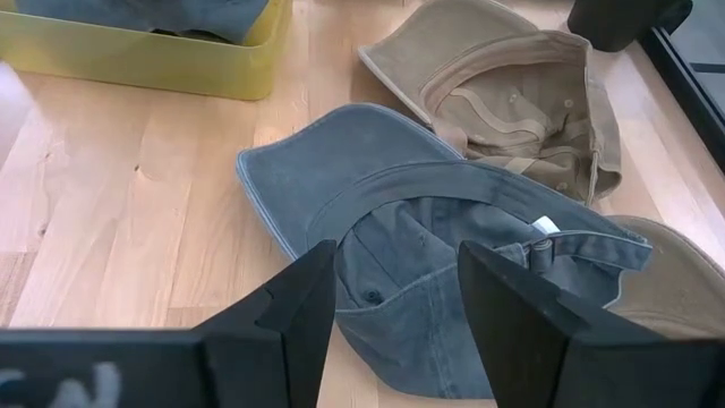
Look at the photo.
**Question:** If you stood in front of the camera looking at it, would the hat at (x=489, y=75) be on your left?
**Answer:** yes

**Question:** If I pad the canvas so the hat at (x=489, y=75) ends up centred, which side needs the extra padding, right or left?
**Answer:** right

